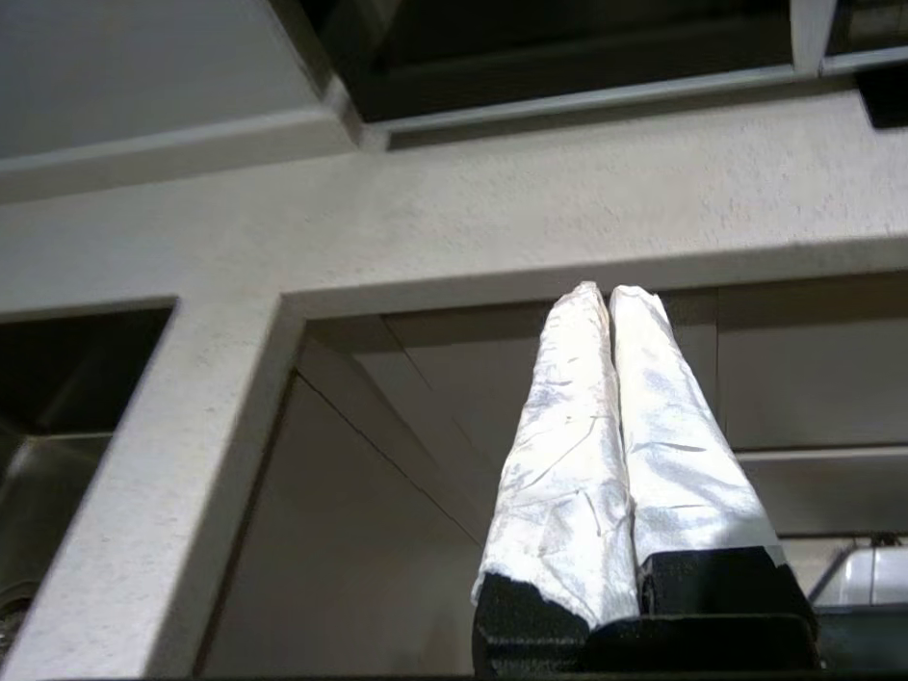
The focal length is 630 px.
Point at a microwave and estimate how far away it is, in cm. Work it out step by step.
Location: (448, 56)
Edges: (330, 61), (907, 61)
Size in pixels = 907 − 330 = 577 px
True size ≈ 44.0 cm
Depth = focal length × true size / size in pixels = 630 × 44.0 / 577 = 48.0 cm
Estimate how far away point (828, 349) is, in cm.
55.0
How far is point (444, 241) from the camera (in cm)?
50.0
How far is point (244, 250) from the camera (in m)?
0.554
